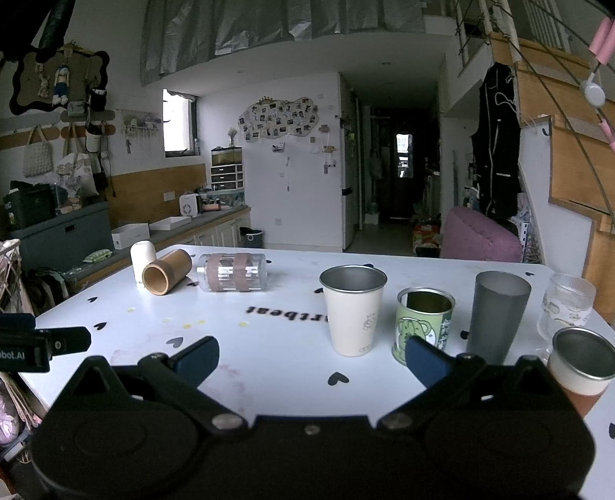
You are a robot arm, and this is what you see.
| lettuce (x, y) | Not visible. |
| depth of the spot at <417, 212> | 3887 mm. |
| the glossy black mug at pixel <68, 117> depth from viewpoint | Not found. |
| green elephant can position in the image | <423, 321> |
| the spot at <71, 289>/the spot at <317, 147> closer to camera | The spot at <71, 289>. |
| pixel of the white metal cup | <352, 310> |
